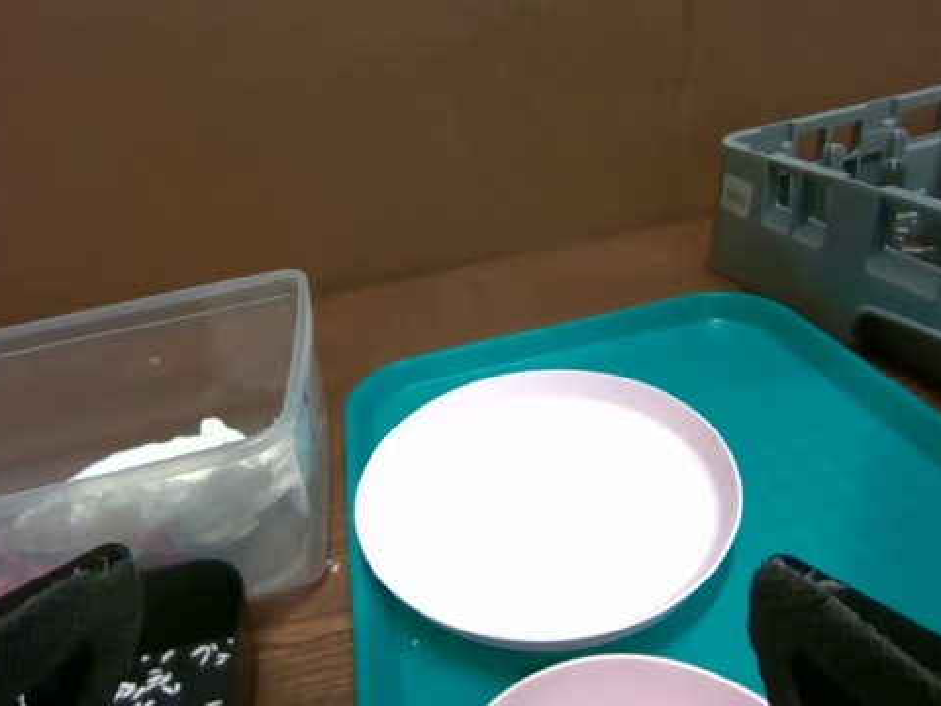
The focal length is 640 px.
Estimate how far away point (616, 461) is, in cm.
34.2
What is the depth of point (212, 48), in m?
0.505
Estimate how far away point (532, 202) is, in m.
0.600
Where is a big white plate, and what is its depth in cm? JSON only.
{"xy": [549, 493], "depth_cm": 33.2}
